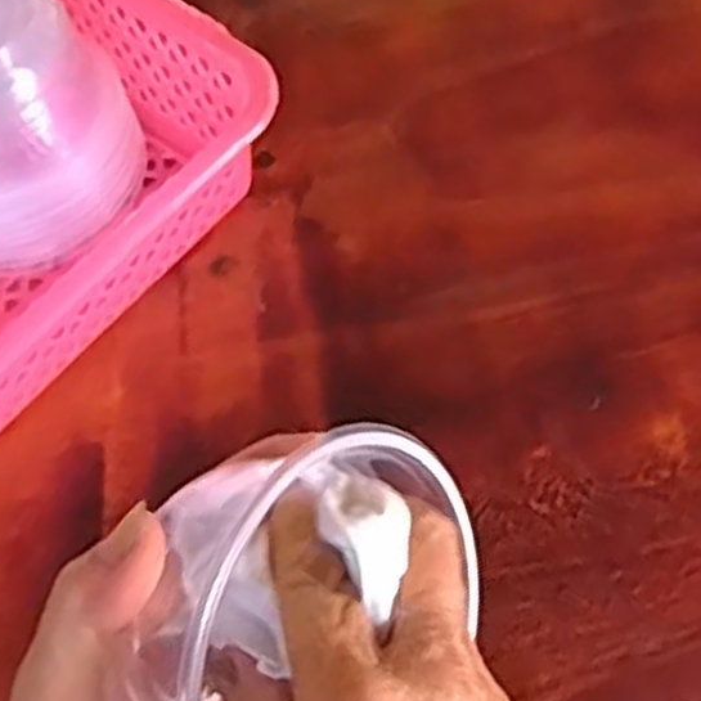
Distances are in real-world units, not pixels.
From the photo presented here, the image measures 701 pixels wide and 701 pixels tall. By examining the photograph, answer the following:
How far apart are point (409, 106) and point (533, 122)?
0.219 feet

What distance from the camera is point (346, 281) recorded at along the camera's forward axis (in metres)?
0.490

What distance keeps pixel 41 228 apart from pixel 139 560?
26.7 cm

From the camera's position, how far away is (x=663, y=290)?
1.511 ft

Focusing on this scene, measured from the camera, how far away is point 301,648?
26.9cm

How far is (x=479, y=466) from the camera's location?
440 mm

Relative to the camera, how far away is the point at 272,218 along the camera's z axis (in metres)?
0.510

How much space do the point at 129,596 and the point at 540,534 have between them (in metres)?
0.199

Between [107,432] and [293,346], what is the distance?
0.291ft

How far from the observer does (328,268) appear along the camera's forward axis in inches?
19.44

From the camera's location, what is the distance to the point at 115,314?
49.0 centimetres

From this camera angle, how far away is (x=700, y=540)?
1.345 feet

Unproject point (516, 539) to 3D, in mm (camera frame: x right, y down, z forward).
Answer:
(69, 76, 424)

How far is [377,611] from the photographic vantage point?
0.910 ft

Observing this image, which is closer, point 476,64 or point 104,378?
point 104,378

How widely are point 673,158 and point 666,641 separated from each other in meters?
0.229

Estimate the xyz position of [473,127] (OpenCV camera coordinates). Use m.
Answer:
(0.064, -0.115, 0.518)

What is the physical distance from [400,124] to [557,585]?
0.810ft

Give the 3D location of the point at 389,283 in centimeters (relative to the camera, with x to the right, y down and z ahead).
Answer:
(1.9, -3.2, 48.7)

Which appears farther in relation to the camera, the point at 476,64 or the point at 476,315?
the point at 476,64
